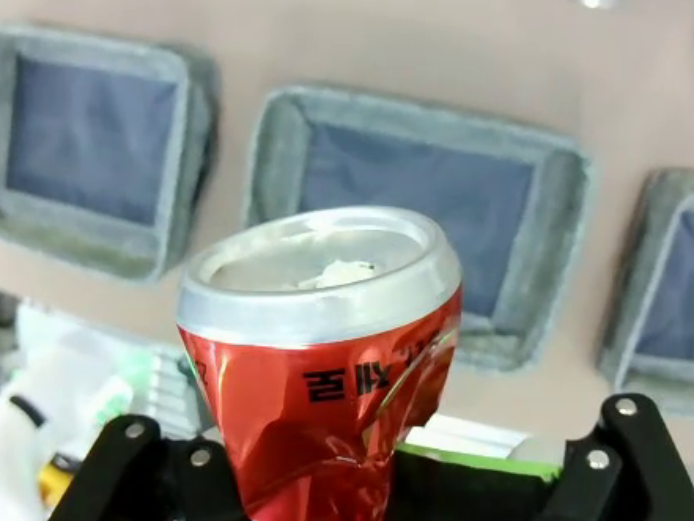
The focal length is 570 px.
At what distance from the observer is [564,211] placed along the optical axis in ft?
1.649

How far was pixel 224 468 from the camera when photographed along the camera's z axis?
10.5 centimetres

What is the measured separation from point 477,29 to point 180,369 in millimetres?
572

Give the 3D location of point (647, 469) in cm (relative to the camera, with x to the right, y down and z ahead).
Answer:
(5.5, 3.9, 9.2)

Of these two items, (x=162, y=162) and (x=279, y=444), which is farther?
(x=162, y=162)

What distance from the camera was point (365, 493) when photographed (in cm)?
9.6

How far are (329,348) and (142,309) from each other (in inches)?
23.16

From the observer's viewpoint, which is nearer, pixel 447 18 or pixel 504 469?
pixel 504 469

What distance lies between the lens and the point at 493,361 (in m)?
0.519

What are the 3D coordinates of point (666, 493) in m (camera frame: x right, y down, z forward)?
(0.056, 0.041, 0.085)

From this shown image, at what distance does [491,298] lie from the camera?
0.562 meters

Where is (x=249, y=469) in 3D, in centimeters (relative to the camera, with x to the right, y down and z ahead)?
(-1.7, 3.6, 9.4)

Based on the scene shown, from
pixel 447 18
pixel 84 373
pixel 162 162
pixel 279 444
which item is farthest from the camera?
pixel 84 373

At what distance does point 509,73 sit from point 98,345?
67.4cm

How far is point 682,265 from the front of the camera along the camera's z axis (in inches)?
20.61

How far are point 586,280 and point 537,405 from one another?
15.0 centimetres

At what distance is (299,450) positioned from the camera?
92 mm

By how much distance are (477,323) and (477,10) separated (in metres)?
0.302

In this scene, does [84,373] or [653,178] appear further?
[84,373]

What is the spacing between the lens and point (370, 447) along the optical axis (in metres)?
0.094

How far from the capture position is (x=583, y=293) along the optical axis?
0.555 m

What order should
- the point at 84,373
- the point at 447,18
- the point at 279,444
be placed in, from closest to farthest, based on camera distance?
the point at 279,444 → the point at 447,18 → the point at 84,373

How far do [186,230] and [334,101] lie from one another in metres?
0.191
